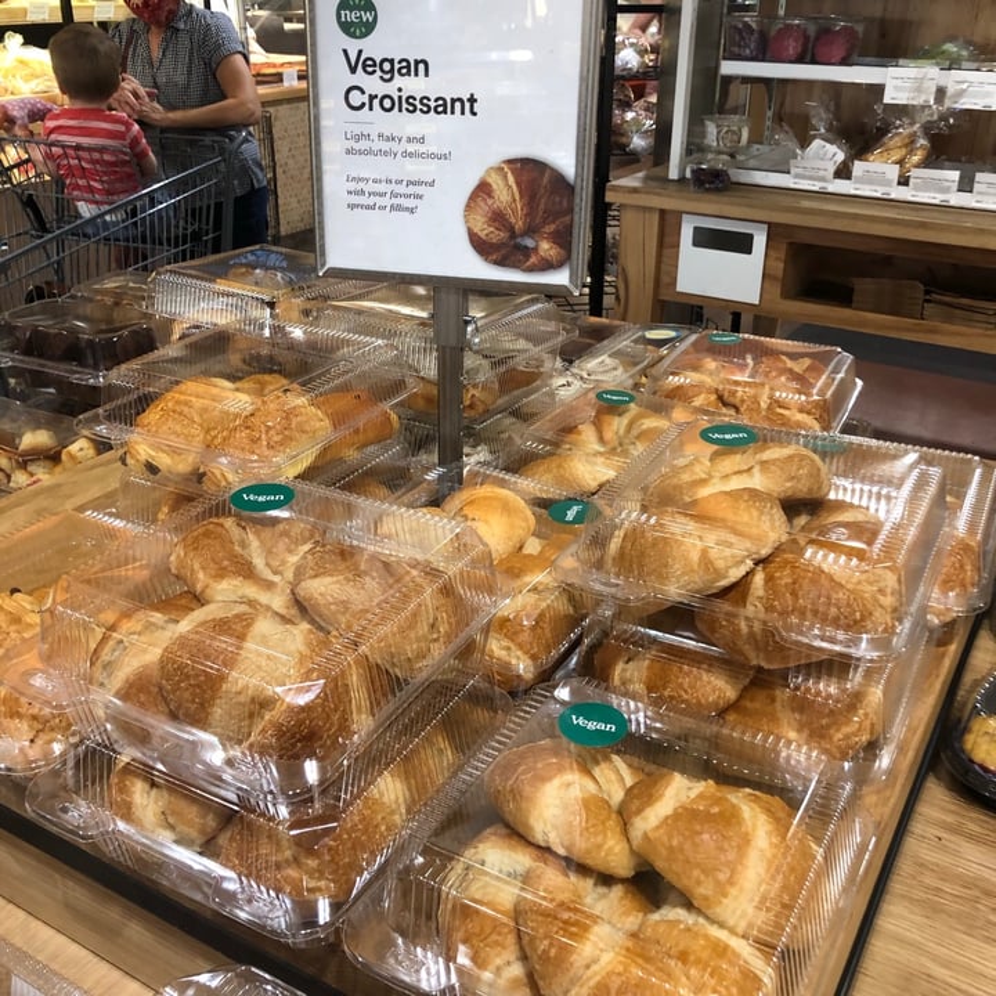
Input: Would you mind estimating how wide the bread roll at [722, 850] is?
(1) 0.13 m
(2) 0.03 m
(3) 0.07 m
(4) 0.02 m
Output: (3)
